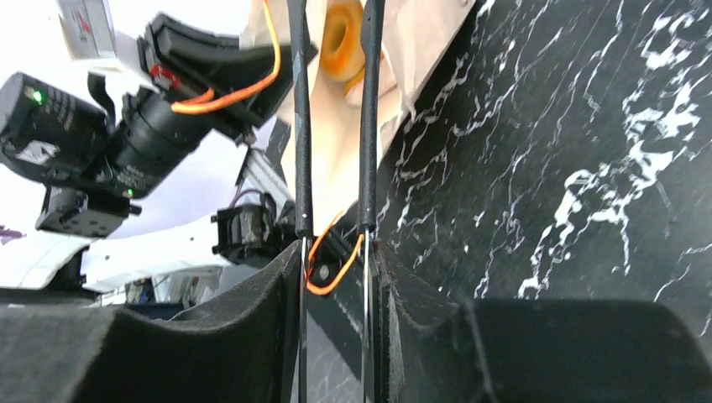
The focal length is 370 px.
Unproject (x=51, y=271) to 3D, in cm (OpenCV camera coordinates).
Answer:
(-36.7, 8.0, 43.3)

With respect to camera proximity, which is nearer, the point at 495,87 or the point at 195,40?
the point at 195,40

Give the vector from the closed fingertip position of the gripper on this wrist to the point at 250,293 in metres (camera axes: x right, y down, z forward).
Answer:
(-0.018, 0.004, -0.060)

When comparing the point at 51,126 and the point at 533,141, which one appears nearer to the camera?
the point at 51,126

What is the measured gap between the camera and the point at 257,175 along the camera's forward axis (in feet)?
2.549

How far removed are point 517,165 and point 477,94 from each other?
0.323ft

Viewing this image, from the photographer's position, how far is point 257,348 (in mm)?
73

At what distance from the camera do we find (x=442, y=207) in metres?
0.414

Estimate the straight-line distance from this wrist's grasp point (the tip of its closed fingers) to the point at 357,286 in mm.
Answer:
360

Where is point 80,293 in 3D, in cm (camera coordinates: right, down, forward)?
(-37.7, 12.0, 49.2)

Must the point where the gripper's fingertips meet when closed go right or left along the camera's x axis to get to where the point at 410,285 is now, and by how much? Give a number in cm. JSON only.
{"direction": "right", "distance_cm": 2.2}

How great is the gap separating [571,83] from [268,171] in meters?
0.558

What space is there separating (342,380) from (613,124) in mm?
428

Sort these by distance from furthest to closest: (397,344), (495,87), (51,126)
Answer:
1. (495,87)
2. (51,126)
3. (397,344)

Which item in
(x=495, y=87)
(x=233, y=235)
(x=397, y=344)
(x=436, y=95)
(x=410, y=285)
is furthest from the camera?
(x=233, y=235)

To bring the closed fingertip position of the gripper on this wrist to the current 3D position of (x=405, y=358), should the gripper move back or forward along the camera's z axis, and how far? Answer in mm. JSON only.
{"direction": "back", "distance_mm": 87}

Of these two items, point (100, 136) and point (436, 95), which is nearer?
point (100, 136)

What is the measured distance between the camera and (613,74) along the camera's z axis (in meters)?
0.305

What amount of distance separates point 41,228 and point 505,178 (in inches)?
17.63

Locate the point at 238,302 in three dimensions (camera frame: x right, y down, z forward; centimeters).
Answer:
(-2.7, 2.2, 8.2)

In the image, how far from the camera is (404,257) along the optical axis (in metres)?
0.444

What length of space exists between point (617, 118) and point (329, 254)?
38.6 centimetres

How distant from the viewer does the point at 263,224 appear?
0.505 metres

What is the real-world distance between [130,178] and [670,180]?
425 millimetres

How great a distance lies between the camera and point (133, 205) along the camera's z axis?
0.345 metres

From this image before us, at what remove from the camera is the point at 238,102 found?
0.290 meters

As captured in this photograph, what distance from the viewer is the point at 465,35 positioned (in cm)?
42.4
